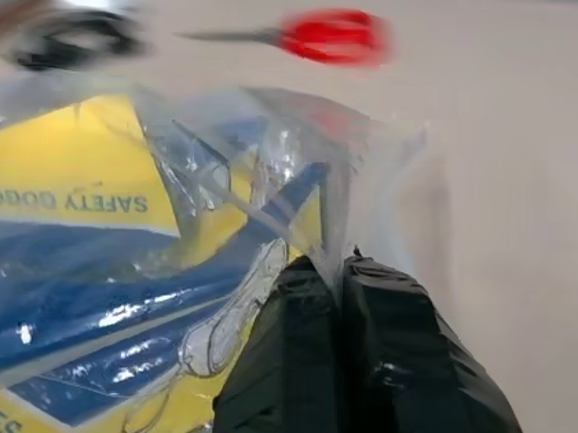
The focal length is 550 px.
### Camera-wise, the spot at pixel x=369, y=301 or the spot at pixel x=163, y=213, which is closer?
The spot at pixel x=369, y=301.

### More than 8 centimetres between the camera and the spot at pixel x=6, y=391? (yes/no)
Yes.

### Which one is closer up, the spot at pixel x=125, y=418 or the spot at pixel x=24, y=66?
The spot at pixel x=125, y=418.

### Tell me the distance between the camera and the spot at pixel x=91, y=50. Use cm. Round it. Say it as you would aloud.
Thirty-seven centimetres.

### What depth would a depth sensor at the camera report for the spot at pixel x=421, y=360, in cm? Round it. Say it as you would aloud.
Six centimetres.

